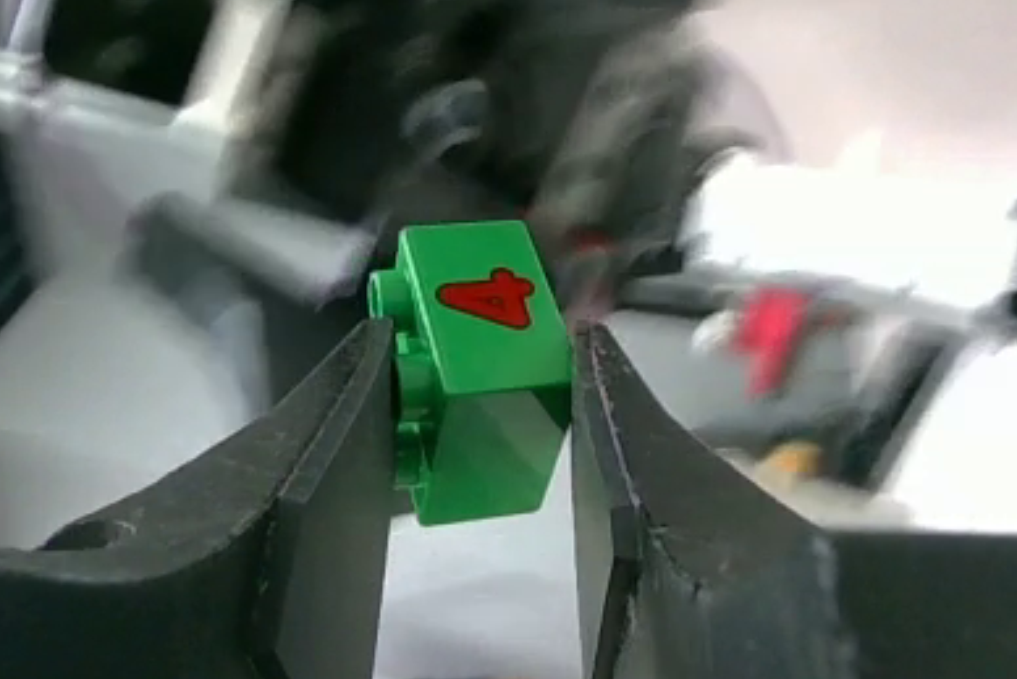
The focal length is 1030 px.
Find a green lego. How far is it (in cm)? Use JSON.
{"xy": [465, 297], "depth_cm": 14.0}
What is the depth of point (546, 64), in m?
0.23
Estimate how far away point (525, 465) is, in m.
0.14
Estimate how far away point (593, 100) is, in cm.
22.8
